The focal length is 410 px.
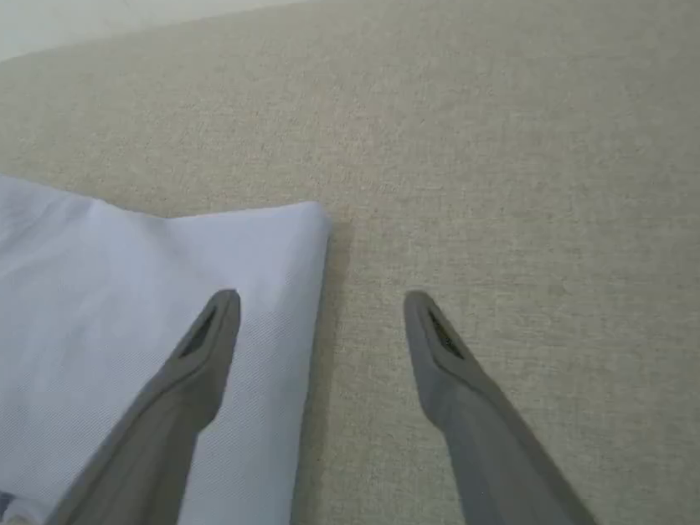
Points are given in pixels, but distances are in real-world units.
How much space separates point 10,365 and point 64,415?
0.047 metres

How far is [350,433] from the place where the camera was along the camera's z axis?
0.624ft

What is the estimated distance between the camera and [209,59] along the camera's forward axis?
1.155 feet

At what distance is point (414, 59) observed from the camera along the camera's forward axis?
0.941ft

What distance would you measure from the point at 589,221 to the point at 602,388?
0.258 feet

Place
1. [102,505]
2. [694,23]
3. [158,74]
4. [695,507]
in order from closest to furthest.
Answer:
1. [102,505]
2. [695,507]
3. [694,23]
4. [158,74]

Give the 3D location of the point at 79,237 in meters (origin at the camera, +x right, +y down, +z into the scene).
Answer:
(-0.160, -0.015, 0.232)

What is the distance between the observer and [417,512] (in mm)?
175

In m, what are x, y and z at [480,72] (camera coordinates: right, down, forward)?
(0.084, -0.123, 0.267)

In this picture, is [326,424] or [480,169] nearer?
[326,424]

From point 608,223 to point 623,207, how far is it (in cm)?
1.2

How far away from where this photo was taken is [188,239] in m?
0.223

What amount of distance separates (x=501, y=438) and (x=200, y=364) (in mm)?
56

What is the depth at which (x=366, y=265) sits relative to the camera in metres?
0.218

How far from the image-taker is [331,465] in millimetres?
188

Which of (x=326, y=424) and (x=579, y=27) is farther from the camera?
(x=579, y=27)

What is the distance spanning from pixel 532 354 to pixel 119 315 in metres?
0.199

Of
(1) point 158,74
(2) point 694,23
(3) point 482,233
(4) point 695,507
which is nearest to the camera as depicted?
(4) point 695,507

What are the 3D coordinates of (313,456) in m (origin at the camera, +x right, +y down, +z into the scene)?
(-0.017, 0.089, 0.190)

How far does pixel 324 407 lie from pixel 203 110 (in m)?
0.240

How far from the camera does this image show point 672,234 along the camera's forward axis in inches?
7.65

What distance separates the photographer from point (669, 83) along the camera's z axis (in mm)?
236

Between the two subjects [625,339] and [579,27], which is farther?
[579,27]
